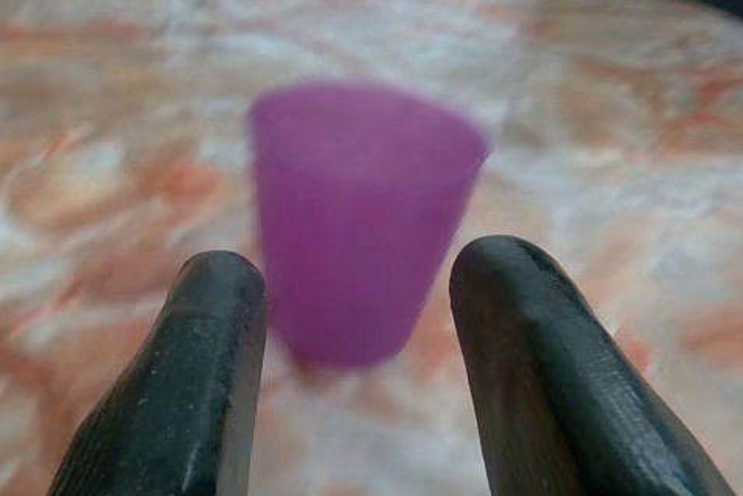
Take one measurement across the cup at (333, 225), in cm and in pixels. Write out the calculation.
Physical span ≈ 6.3 cm
Edges: (259, 231), (461, 215)
Span in pixels = √((461 - 259)² + (231 - 215)²) = 203 px
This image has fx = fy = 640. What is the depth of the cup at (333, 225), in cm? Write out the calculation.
Depth = focal length · physical span / span in pixels = 640 · 6.3 / 203 = 19.9 cm
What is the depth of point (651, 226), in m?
0.334
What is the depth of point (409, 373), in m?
0.228
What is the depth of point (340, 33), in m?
0.605
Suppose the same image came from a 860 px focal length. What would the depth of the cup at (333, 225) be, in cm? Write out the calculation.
Depth = focal length · physical span / span in pixels = 860 · 6.3 / 203 = 26.7 cm
